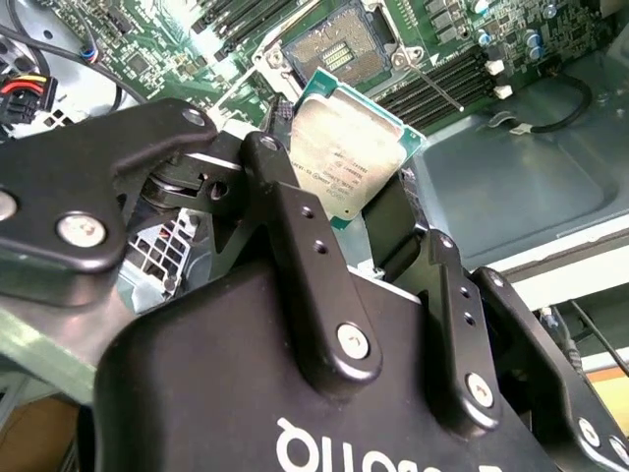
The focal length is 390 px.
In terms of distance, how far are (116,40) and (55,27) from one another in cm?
4.5

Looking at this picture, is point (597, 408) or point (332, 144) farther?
point (332, 144)

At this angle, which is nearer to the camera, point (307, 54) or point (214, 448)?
point (214, 448)

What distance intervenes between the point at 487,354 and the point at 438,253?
0.038 meters

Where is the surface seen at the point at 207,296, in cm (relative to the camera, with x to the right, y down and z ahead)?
(-1.9, 1.1, 7.0)

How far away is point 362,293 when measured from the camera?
0.091m

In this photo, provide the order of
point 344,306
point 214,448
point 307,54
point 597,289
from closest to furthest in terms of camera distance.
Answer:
point 214,448, point 344,306, point 597,289, point 307,54

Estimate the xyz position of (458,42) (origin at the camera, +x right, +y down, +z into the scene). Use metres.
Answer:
(0.098, -0.129, 0.259)

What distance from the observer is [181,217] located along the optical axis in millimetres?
379

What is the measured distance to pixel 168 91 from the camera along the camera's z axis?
0.288 m

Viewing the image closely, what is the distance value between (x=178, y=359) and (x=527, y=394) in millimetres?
89

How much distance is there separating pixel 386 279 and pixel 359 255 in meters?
0.135

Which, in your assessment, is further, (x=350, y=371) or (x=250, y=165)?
(x=250, y=165)

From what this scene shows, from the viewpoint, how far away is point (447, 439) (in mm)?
71

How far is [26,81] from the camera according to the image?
243 millimetres

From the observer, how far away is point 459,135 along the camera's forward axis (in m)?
0.294

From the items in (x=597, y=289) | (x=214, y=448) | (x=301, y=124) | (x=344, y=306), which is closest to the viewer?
(x=214, y=448)

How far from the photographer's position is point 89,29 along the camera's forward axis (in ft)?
0.850

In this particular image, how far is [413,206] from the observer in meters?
0.139

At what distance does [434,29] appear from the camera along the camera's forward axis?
25.4 centimetres

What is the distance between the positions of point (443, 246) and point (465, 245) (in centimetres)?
11.4

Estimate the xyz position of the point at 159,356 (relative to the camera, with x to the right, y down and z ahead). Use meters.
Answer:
(-0.022, 0.018, 0.056)

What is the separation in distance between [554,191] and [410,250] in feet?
0.449
